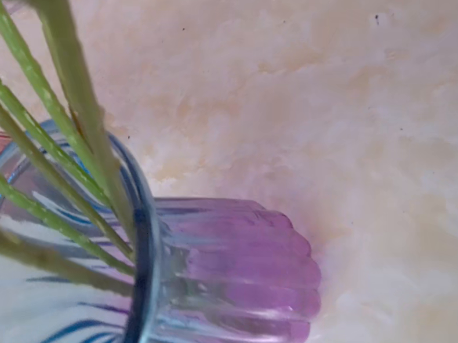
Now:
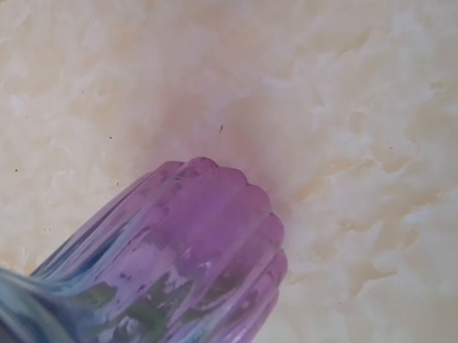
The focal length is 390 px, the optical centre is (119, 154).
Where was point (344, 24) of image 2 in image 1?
out of view
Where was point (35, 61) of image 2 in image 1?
out of view
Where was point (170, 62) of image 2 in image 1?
out of view
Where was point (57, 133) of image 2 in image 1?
out of view
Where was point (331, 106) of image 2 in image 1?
out of view
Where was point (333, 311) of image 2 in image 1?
out of view
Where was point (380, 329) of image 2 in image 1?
out of view
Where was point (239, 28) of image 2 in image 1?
out of view
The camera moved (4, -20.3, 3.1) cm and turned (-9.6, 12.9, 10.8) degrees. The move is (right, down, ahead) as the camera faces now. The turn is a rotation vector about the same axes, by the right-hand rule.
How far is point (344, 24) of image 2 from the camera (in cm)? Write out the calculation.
Same point in image 1: out of view, so can't triangulate
Depth by eye: about 23.5 cm
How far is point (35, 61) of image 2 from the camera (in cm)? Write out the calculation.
Same point in image 1: out of view, so can't triangulate
Depth by eye: about 34.1 cm
